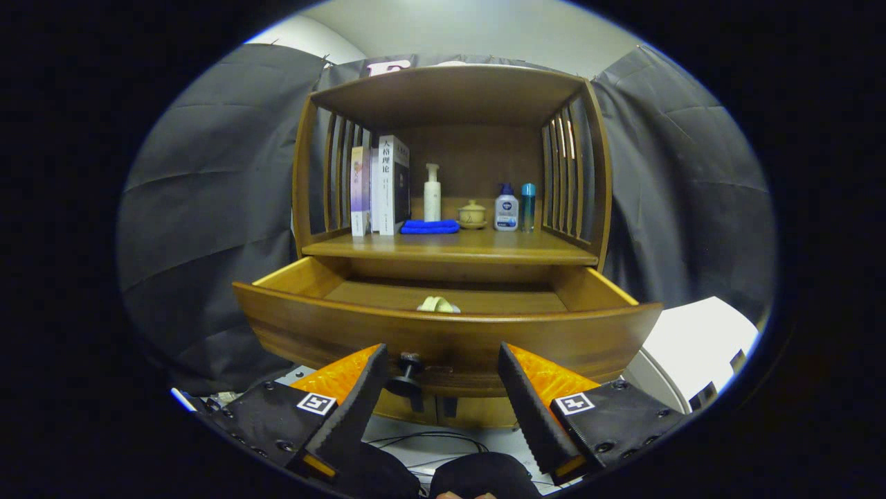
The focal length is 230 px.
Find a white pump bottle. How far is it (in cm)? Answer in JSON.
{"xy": [432, 193], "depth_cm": 55.4}
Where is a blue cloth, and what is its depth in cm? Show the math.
Position in the image: (429, 224)
Opposite edges: (401, 227), (459, 226)
Span in pixels = sqrt((459 - 401)**2 + (227 - 226)**2) = 58 px
Real span ~ 13.8 cm
Depth = focal length * real span / span in pixels = 230 * 13.8 / 58 = 54.7 cm
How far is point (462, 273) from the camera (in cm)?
49.5
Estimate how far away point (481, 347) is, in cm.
16.4
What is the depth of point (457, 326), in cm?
16.1
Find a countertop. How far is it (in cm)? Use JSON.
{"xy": [484, 246], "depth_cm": 38.7}
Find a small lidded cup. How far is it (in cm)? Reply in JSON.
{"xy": [472, 214], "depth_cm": 56.7}
